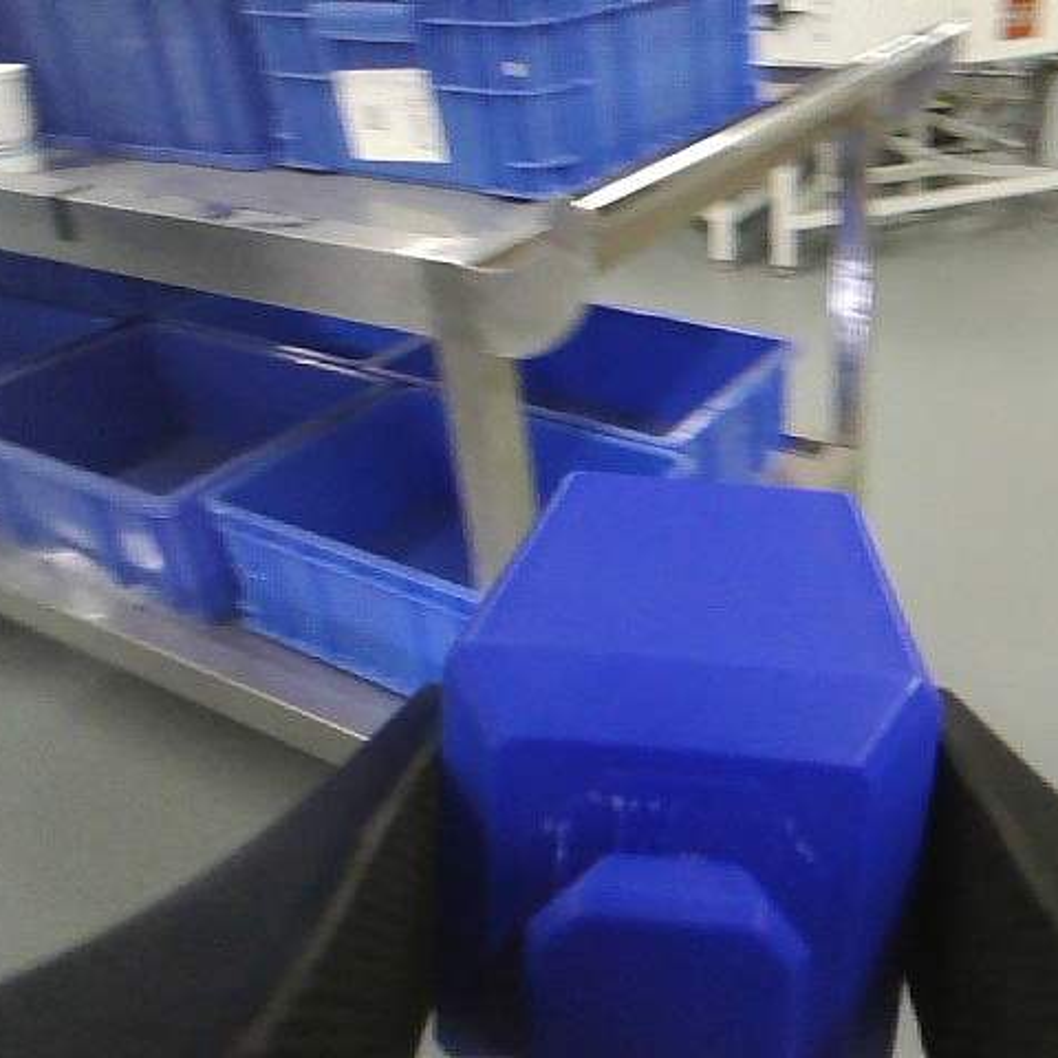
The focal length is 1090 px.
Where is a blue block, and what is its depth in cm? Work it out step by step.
Pixel: (693, 677)
Edge pixels: (447, 766), (930, 769)
Size in pixels = √((930 - 447)² + (769 - 766)²) = 483 px
True size ≈ 4.4 cm
Depth = focal length · true size / size in pixels = 1090 · 4.4 / 483 = 9.9 cm
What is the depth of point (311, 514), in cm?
125.0
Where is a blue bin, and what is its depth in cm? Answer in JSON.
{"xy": [109, 439], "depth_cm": 151.9}
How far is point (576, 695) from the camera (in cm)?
9.8
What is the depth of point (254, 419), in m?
1.507
